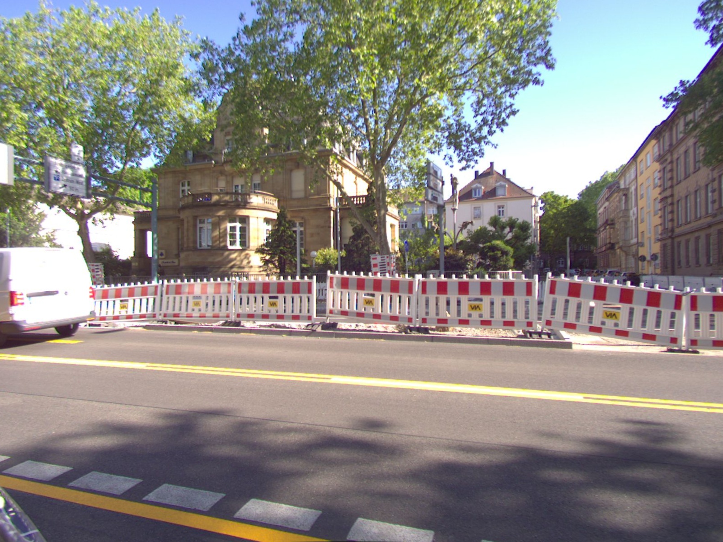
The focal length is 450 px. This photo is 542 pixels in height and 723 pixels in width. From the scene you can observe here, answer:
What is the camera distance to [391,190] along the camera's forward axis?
28.5 meters

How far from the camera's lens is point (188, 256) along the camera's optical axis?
108 feet

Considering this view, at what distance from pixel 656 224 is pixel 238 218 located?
4186 cm

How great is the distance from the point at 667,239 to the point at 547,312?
2994cm

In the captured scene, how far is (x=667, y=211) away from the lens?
4345cm

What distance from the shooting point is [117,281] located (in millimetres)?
9563

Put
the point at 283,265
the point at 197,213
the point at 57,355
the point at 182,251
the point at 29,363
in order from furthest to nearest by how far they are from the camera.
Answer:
the point at 182,251
the point at 197,213
the point at 283,265
the point at 57,355
the point at 29,363

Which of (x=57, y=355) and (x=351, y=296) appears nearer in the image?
(x=57, y=355)

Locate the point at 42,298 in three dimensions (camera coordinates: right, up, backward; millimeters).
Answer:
(-5873, -484, -8148)

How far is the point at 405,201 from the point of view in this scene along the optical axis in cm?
2772

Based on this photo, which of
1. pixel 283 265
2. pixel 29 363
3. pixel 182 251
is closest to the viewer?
pixel 29 363

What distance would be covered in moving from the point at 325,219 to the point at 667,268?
32324 mm

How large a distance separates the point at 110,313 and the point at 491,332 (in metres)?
8.48

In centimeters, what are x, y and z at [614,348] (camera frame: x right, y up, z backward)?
(452, -134, -818)

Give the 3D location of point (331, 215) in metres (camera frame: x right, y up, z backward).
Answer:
(-2.36, 4.18, -34.80)

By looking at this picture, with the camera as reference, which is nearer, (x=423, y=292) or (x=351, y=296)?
(x=423, y=292)

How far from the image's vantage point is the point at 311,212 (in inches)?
1379

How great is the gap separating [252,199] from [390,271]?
15067mm

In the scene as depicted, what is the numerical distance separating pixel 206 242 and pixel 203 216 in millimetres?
1882

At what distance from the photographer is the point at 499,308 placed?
21.5 m

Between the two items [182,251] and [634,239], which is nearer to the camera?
[182,251]

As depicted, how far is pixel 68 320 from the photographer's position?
840 centimetres

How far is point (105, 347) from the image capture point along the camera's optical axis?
8584 millimetres
